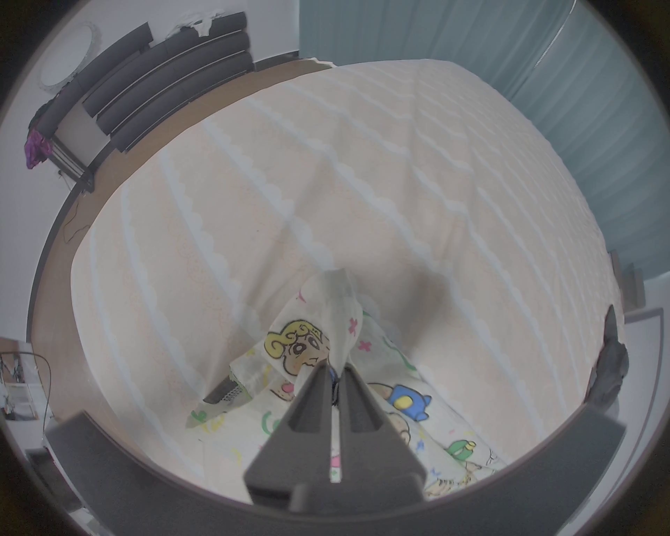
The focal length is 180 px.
Between the point at (423, 173) and the point at (216, 216), the one closer to the camera is the point at (216, 216).
Along the optical axis, the point at (222, 155) is offset behind the point at (425, 295) by 2.4 centimeters.
The distance between the lens and the point at (467, 185) is 19.3 centimeters.
